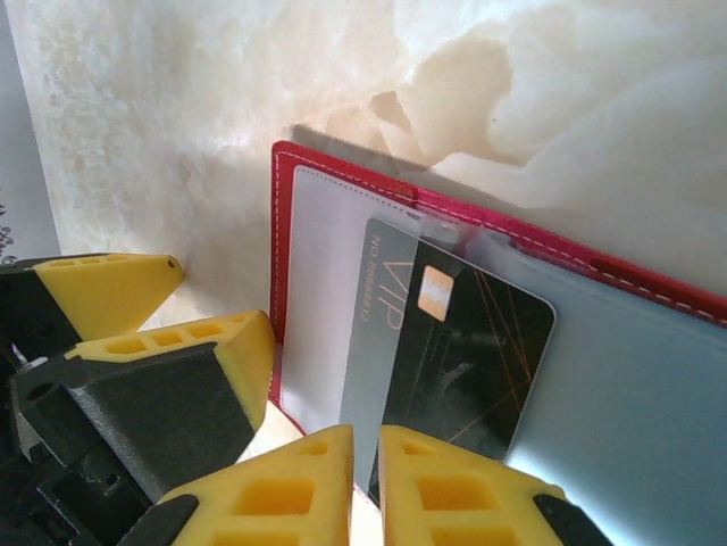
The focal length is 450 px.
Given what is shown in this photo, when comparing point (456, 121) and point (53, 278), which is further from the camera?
point (53, 278)

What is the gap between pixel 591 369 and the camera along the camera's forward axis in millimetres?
79

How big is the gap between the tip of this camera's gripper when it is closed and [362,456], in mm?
47

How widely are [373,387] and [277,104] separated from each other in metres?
0.096

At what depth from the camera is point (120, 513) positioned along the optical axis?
0.126m

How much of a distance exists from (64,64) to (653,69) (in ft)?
1.260

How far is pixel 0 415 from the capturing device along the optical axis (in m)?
0.139

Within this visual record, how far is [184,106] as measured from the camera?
0.197 metres

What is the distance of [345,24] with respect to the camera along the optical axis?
0.119 metres

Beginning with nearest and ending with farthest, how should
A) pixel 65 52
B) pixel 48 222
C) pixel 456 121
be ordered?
pixel 456 121
pixel 65 52
pixel 48 222

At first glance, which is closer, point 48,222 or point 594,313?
point 594,313

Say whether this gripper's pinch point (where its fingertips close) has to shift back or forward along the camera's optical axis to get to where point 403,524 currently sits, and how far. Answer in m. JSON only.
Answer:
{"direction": "back", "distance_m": 0.036}

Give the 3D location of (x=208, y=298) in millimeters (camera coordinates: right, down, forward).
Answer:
(-78, 10, 224)

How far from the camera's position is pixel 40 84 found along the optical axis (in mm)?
393

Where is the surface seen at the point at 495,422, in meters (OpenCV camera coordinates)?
(0.028, 0.031, 0.095)

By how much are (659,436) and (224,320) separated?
0.124 m

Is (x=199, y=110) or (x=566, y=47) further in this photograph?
(x=199, y=110)

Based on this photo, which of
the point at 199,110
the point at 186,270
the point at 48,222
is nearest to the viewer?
the point at 199,110

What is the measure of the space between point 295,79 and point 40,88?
0.387 meters

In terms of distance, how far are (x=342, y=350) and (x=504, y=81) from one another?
0.084m

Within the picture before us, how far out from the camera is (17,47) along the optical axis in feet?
1.398

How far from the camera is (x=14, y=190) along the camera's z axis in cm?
49.6

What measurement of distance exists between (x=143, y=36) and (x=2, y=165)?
399 mm

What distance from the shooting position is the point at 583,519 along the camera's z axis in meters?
0.058

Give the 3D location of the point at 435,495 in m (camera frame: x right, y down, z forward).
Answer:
(0.012, 0.035, 0.072)

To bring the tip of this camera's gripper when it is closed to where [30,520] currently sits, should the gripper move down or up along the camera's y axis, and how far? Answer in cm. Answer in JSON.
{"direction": "down", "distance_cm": 3.3}

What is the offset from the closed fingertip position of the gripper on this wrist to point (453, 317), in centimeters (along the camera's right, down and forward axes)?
(1.9, -2.7, 0.4)
